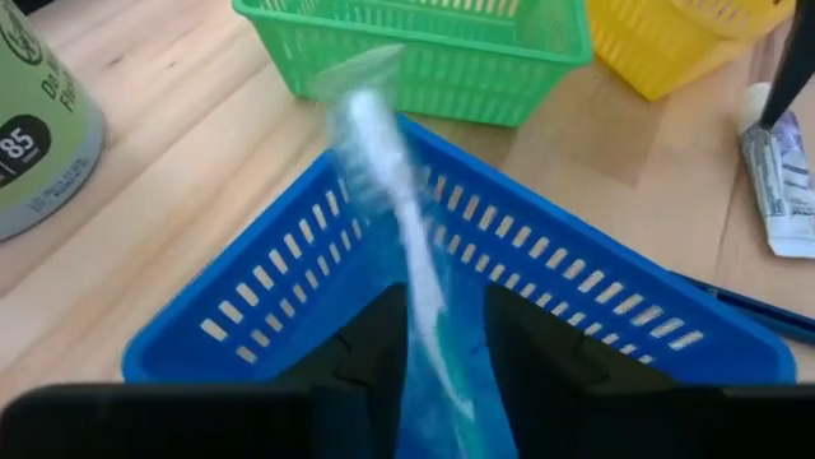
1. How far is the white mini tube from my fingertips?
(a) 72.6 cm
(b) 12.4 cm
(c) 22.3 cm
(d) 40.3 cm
(c) 22.3 cm
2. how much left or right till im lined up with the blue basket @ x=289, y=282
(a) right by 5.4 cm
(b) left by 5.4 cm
(b) left by 5.4 cm
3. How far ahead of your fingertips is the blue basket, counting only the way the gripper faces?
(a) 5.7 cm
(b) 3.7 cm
(b) 3.7 cm
